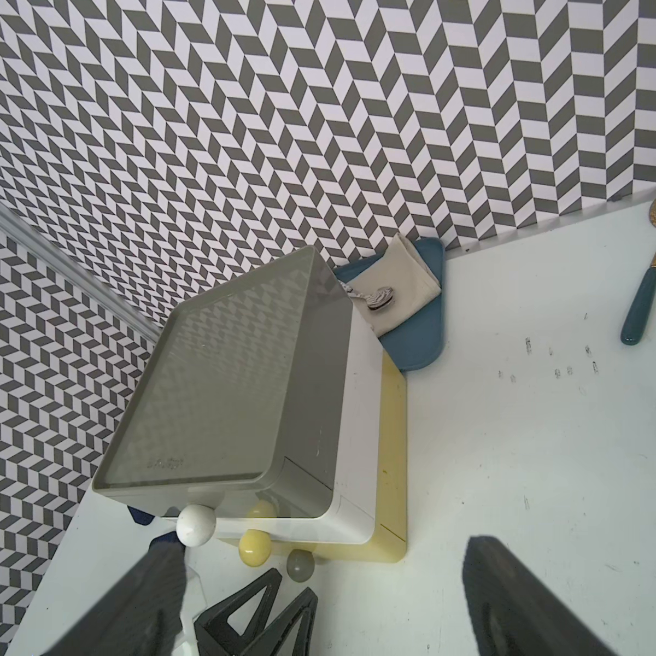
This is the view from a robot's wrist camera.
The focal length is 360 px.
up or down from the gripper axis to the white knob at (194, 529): down
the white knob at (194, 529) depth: 10.3 inches
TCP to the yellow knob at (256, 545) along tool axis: 5.6 inches
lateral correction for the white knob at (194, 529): left
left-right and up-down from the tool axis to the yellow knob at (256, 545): 1.5 inches to the left; 7.6 inches down
